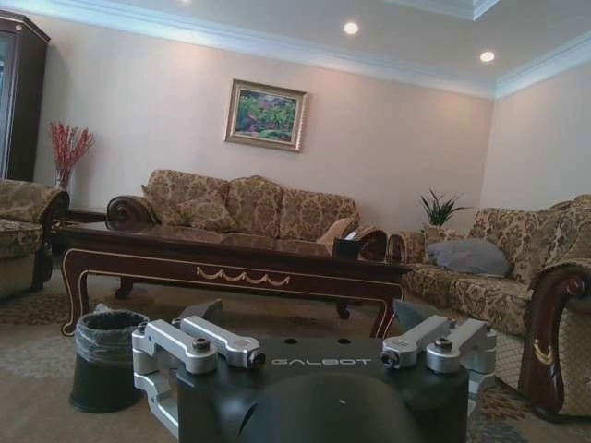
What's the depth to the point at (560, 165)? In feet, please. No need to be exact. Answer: 10ft
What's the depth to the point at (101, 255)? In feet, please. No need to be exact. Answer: 5ft
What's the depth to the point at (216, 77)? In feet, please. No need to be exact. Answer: 12ft
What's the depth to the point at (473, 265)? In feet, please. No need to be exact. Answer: 8ft
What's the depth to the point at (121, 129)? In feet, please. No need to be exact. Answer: 12ft
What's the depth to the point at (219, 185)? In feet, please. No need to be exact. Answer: 11ft
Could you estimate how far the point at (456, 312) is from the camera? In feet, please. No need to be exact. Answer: 7ft
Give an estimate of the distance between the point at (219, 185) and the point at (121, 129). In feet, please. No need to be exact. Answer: 4ft
